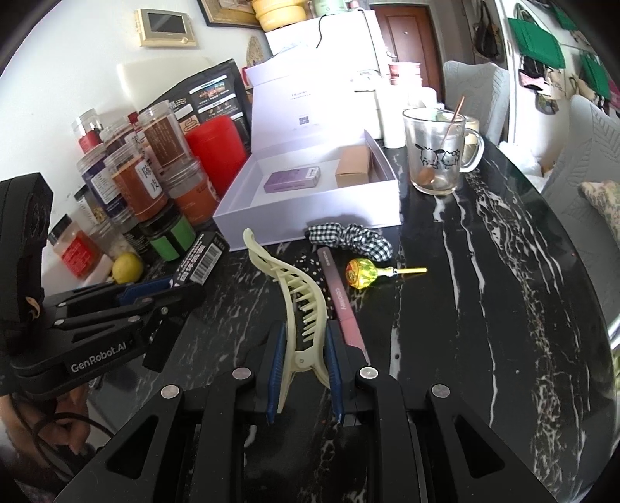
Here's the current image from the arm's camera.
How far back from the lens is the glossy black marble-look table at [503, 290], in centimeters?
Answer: 16.7 centimeters.
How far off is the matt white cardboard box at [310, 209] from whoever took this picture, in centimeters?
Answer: 26.1 centimeters.
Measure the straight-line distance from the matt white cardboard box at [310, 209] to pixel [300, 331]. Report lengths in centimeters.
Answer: 17.3 centimeters.
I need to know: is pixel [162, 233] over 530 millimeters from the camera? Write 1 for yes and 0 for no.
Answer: 0
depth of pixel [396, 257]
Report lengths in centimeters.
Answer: 23.3 centimeters.
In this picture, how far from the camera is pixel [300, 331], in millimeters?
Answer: 116 millimeters.
